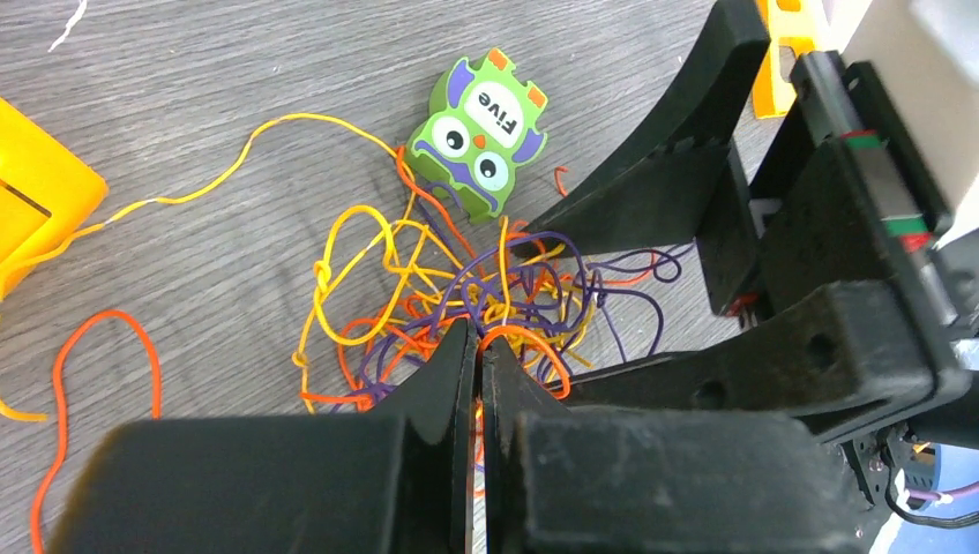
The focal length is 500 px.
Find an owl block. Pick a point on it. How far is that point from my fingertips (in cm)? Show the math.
Where the fingertips would meet: pixel (478, 339), depth ≈ 14.9 cm
Owl block: pixel (477, 139), depth ≈ 21.6 cm
Forward = object depth - fingertip depth = 21.6 - 14.9 = 6.7 cm
Right of the fingertips ≈ -0.2 cm
Down from the fingertips ≈ -7.9 cm
Straight-line distance = sqrt(forward^2 + right^2 + down^2) = sqrt(6.7^2 + (-0.2)^2 + (-7.9)^2) = 10.4 cm
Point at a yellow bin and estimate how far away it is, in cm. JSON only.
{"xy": [52, 189], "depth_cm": 12.6}
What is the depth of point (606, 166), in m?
0.18
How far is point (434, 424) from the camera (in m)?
0.08
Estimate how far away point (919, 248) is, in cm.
10.1
